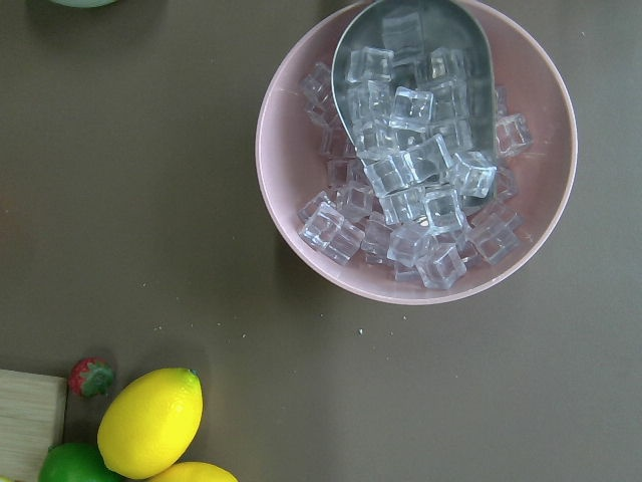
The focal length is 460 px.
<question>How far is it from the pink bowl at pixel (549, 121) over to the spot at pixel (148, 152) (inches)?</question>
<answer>12.5</answer>
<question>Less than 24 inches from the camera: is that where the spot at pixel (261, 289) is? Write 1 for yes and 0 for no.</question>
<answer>1</answer>
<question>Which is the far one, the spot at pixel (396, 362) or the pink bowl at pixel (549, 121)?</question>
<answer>spot at pixel (396, 362)</answer>
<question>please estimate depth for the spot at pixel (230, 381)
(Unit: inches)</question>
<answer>15.4</answer>
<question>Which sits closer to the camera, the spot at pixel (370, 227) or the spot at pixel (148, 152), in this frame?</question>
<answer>spot at pixel (370, 227)</answer>
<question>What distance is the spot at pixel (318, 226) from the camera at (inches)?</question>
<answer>12.7</answer>
